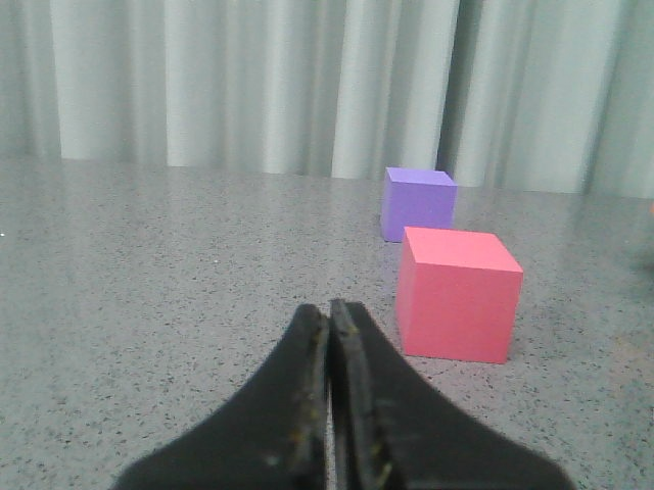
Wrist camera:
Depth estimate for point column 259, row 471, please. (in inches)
roughly 2.2in
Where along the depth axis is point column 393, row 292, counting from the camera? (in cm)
roughly 37.6cm
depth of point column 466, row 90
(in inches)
roughly 26.9in
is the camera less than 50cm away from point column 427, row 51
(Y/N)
N
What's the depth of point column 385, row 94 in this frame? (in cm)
roughly 69.3cm
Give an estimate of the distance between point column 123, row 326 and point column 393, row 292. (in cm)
roughly 18.8cm
